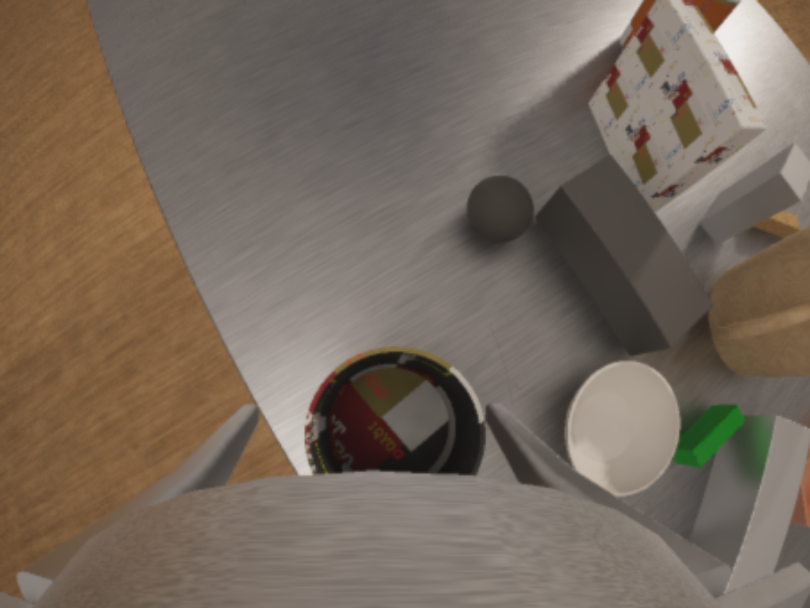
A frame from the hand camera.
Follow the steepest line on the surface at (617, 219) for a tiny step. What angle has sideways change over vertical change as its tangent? About 90°.
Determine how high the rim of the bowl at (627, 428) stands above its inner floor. About 31 millimeters.
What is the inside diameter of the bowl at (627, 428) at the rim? About 78 millimeters.
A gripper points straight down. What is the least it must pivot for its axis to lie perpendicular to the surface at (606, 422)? About 0°.
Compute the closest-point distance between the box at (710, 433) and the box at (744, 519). About 5 millimeters.
